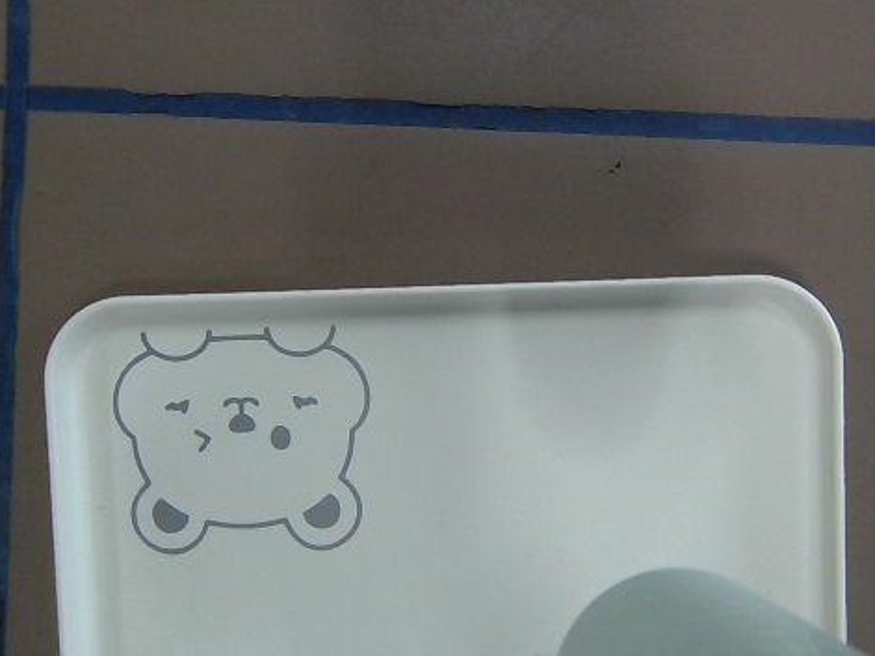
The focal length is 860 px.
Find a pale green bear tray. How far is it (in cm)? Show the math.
Pixel: (443, 528)
Opposite edges: (54, 559), (843, 532)
Size in the image = √((843 - 54)² + (559 - 532)²) = 789 px
Actual size ≈ 31.8 cm
Depth = focal length · actual size / size in the image = 860 · 31.8 / 789 = 34.7 cm
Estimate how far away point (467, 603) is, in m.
0.348
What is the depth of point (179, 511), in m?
0.350
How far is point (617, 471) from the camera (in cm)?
34.4
